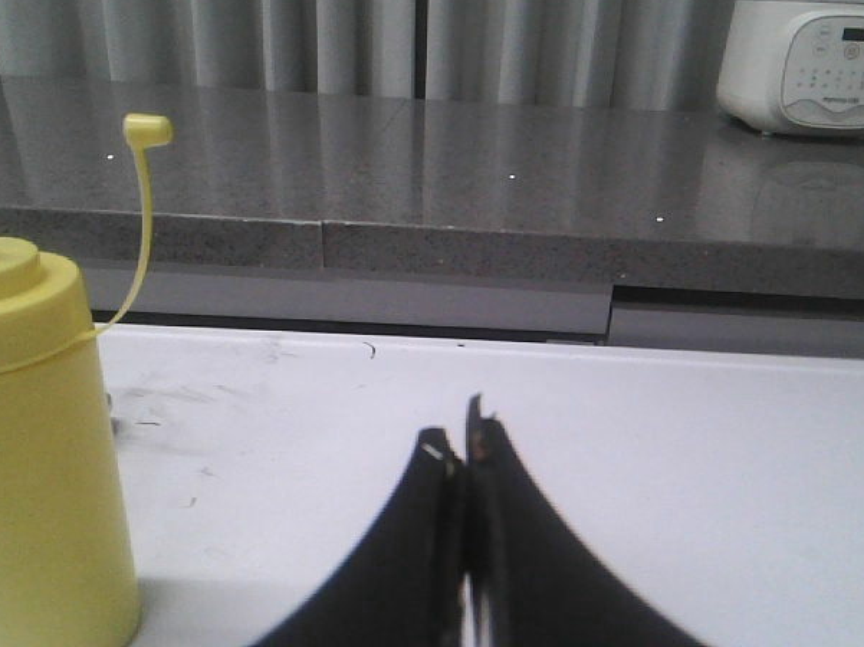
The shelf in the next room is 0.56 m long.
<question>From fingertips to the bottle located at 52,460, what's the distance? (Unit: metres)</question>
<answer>The distance separating the bottle located at 52,460 from the fingertips is 0.194m.</answer>
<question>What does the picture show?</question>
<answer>A dark gripper reaches over a scuffed white tabletop with a yellow container at the left, and behind it are a dark speckled counter and a white appliance with buttons.</answer>
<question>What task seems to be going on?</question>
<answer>Possibly handling items on a table</answer>
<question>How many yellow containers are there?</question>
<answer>Just one</answer>
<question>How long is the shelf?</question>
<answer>The shelf is 0.56 m long.</answer>
